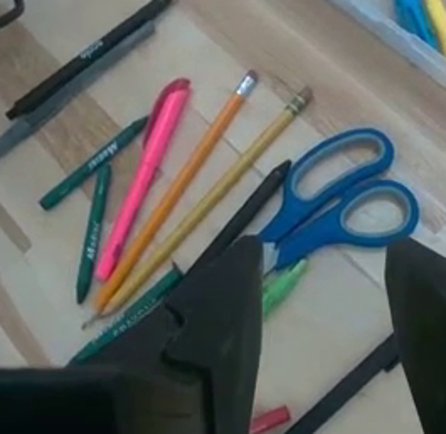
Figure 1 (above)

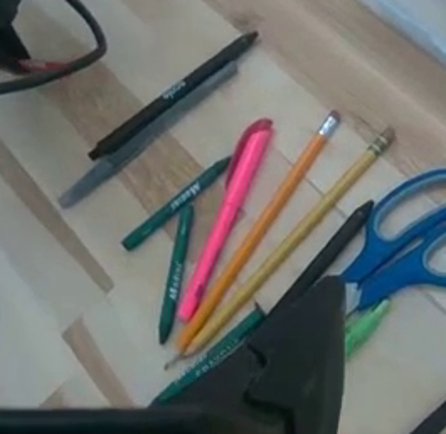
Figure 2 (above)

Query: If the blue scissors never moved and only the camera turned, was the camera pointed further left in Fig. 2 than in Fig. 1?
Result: yes
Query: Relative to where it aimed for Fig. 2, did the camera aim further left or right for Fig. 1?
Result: right
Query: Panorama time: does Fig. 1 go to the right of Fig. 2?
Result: yes
